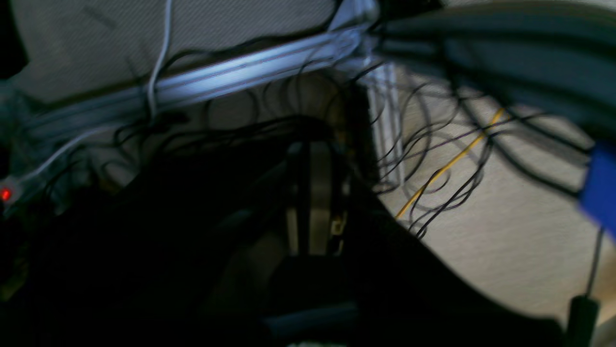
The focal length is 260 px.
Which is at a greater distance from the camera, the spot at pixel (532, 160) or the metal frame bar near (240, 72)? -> The spot at pixel (532, 160)
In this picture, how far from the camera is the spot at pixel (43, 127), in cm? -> ~57.8 centimeters
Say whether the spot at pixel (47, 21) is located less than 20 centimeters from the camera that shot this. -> No
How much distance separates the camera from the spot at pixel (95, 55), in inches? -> ~21.0 inches
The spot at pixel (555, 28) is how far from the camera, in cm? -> ~14.3 centimeters
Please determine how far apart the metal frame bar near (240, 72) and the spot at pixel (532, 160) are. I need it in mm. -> ~912 millimeters
